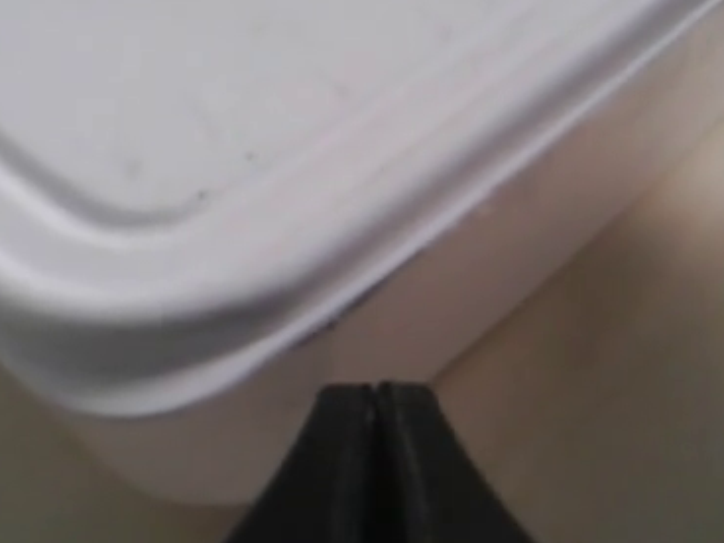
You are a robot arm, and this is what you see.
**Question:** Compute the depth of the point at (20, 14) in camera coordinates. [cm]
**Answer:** About 11.4 cm.

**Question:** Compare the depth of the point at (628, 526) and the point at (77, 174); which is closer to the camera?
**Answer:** The point at (77, 174).

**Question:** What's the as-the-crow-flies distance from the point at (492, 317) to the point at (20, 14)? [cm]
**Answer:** About 8.8 cm.

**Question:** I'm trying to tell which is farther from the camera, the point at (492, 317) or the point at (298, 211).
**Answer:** The point at (492, 317).

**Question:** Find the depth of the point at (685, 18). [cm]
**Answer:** About 11.8 cm.

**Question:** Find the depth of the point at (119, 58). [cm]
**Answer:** About 11.0 cm.

